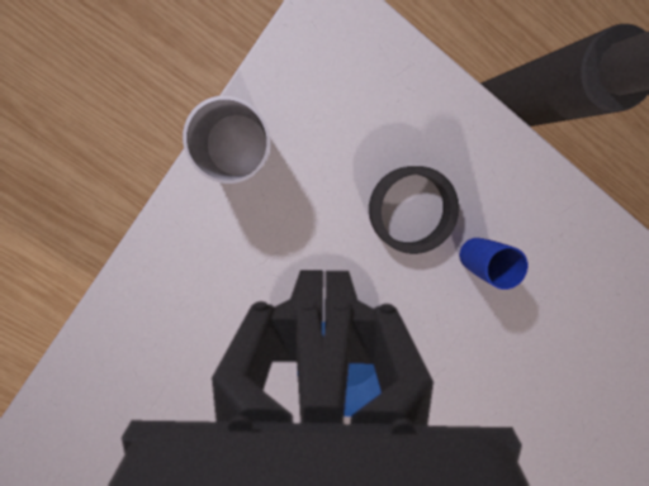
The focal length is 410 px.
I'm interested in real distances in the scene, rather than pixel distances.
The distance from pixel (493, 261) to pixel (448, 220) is 8 cm.
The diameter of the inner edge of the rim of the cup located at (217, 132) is 7 cm.
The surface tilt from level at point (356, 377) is 1 degree.
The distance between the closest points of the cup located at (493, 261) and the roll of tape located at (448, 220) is 3 cm.
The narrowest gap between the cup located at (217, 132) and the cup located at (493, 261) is 24 cm.
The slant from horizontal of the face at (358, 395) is 46 degrees.
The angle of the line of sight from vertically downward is 12 degrees.
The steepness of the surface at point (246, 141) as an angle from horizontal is 0 degrees.
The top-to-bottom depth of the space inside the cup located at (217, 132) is 8 cm.
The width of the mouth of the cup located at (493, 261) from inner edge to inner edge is 4 cm.
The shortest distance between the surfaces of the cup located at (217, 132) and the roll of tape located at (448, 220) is 12 cm.
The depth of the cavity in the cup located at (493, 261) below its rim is 6 cm.
